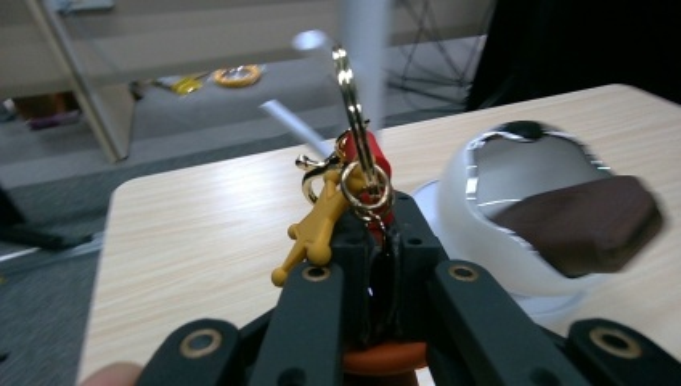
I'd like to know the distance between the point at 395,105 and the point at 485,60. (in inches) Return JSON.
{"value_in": 20.3}
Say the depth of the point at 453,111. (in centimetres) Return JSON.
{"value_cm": 180.0}
